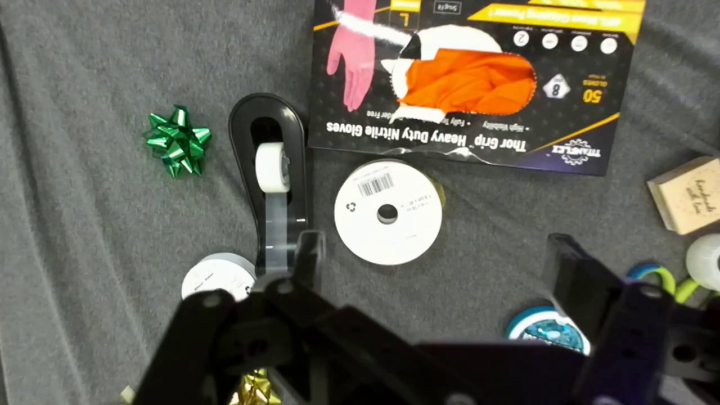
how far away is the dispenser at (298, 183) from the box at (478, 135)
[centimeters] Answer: approx. 15.3 cm
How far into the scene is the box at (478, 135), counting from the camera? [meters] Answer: approx. 0.323 m
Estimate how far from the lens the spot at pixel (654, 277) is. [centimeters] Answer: approx. 39.0 cm
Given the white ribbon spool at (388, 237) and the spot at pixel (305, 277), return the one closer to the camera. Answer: the spot at pixel (305, 277)
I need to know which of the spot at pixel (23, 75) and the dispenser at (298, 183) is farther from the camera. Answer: the spot at pixel (23, 75)
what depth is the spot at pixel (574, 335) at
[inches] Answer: approx. 15.7 in
